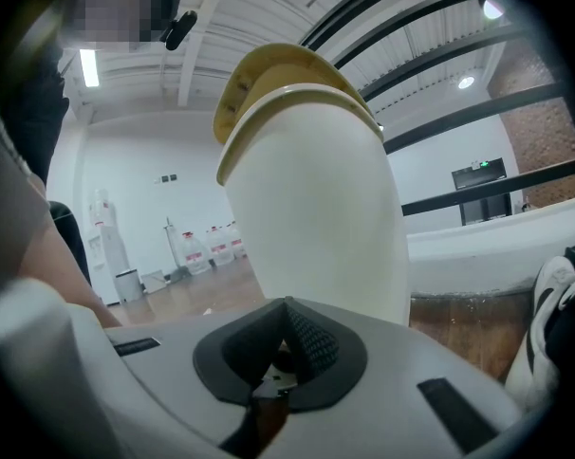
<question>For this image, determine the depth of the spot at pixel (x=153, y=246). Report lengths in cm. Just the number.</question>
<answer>169.7</answer>
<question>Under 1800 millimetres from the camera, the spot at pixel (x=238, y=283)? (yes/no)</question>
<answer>Yes</answer>
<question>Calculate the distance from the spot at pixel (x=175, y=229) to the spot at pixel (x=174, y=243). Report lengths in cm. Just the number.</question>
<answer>20.9</answer>
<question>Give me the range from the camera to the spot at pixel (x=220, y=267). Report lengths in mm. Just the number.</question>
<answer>1788</answer>
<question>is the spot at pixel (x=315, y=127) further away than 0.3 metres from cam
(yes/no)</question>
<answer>No</answer>
